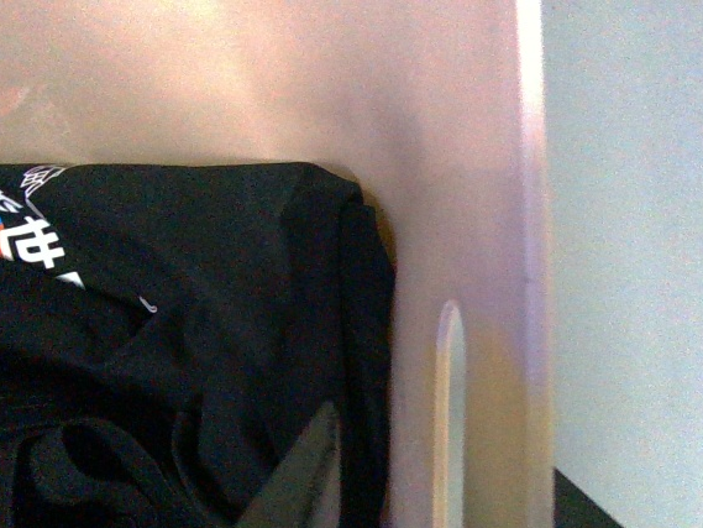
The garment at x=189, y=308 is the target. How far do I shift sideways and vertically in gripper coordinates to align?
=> Left 7.8 cm, down 3.9 cm
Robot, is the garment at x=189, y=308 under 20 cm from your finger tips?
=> Yes
